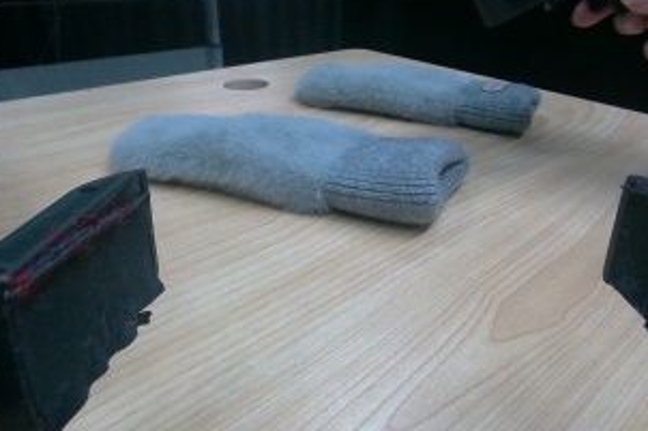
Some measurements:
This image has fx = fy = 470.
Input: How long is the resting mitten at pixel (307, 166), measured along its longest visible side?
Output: Estimated 21.3 cm.
